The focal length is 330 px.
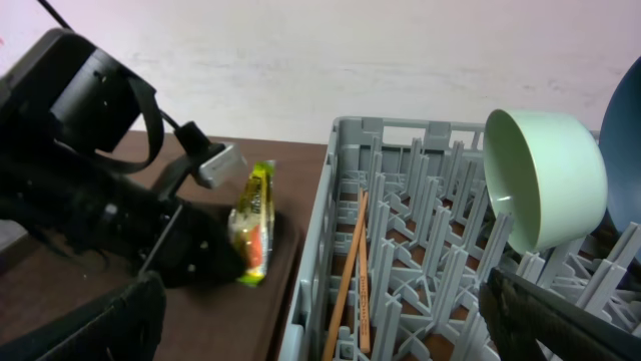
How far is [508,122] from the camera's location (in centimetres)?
25.2

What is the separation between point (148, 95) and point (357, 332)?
0.778 feet

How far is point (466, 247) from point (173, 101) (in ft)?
1.84

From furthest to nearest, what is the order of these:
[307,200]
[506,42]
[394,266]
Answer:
1. [506,42]
2. [307,200]
3. [394,266]

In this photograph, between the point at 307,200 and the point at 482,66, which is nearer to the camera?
the point at 307,200

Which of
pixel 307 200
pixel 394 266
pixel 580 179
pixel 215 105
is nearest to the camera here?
pixel 580 179

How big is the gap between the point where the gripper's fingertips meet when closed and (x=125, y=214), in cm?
19.2

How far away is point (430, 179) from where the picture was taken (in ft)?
1.12

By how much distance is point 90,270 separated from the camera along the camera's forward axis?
0.33 m

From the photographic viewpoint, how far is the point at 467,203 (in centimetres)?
42.8

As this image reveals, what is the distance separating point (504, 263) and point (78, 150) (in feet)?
1.19

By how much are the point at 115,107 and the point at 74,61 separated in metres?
0.03

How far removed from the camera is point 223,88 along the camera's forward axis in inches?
23.49

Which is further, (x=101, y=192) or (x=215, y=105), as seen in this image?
(x=215, y=105)

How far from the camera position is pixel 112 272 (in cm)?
32.4

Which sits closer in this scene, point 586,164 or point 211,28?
point 586,164

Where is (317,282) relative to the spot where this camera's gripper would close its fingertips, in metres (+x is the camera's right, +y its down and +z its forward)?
(0.000, 0.037, 0.132)

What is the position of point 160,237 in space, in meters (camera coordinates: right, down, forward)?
(-0.110, 0.041, 0.227)

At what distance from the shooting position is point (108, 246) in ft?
0.76

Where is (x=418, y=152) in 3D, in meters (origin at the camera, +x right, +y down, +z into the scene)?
(0.135, -0.035, 0.438)

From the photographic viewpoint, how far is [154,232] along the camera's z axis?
9.63 inches

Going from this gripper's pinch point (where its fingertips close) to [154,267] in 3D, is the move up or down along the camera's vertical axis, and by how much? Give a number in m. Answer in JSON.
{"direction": "down", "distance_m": 0.028}

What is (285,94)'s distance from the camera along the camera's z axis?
0.58 meters

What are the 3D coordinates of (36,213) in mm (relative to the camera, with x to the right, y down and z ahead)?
(-179, 22, 205)

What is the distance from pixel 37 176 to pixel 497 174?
0.35m

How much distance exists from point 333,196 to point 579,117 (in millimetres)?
475

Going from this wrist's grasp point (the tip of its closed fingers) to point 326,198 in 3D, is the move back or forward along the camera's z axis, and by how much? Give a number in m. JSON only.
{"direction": "forward", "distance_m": 0.180}
